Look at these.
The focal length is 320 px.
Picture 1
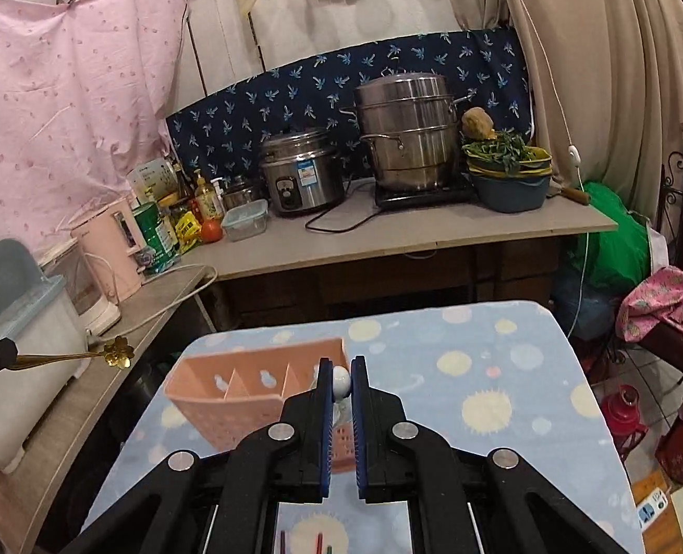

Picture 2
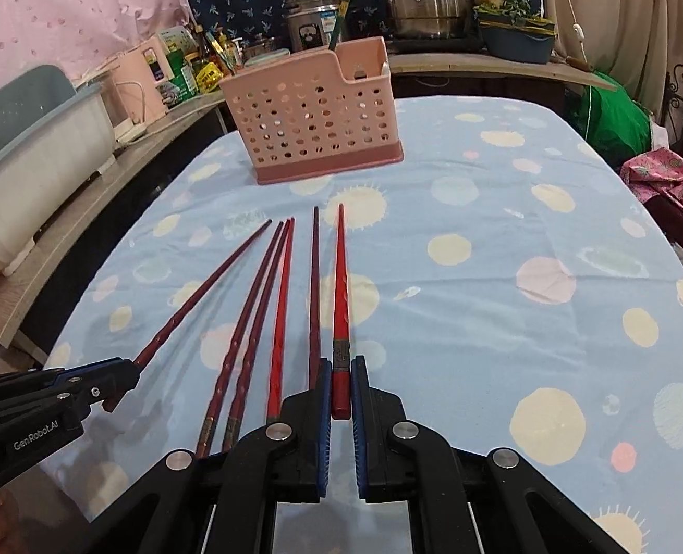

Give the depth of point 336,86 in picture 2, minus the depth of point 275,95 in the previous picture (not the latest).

-76.8 centimetres

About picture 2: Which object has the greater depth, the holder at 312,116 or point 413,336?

the holder at 312,116

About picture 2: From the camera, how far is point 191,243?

33.6 centimetres

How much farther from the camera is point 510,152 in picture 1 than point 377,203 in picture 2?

33.0 centimetres

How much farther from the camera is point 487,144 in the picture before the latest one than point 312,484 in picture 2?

69.5 centimetres

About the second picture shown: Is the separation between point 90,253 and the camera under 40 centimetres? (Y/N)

N

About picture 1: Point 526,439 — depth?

27.8 centimetres

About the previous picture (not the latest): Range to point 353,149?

117.4 centimetres

